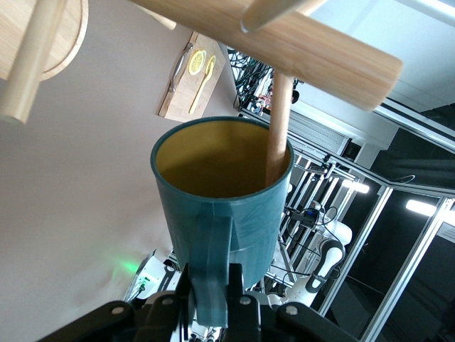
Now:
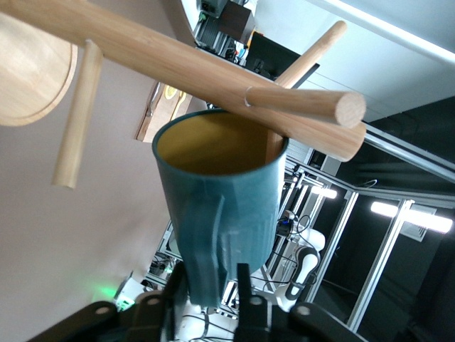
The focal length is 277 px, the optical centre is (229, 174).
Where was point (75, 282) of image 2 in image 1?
[94, 254]
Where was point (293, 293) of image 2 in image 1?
[314, 285]
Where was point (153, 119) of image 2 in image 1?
[176, 95]
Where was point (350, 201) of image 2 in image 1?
[383, 197]
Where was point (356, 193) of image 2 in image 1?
[390, 188]
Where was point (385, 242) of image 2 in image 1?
[419, 243]
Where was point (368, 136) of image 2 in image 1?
[409, 122]
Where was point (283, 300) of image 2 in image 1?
[302, 292]
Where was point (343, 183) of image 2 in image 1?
[377, 177]
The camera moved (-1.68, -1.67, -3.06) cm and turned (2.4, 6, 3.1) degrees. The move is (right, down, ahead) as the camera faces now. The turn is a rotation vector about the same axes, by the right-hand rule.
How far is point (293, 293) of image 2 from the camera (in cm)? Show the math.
Match in image 1: (314, 285)
Lens distortion: small
Corrected for the turn = (314, 285) rotated by (-2.4, -6, -3.1) degrees = (290, 291)
Disparity in x = 290 − 293 = -3 px, too small to triangulate
Depth ≈ 118.1 cm
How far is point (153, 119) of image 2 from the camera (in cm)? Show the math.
Match in image 1: (176, 95)
Lens distortion: small
Corrected for the turn = (176, 95) rotated by (-2.4, -6, -3.1) degrees = (142, 109)
Disparity in x = 142 − 153 = -11 px
Pixels from centre = 142 − 229 = -87 px
Depth = (focal length × move right − pixels from centre × move ahead) ÷ disparity = (277 × (-1.68) − (-87) × (-3.06)) ÷ (-11) = (-465.36 − 266.22) ÷ (-11) = -731.58 ÷ (-11) = 66.5 cm
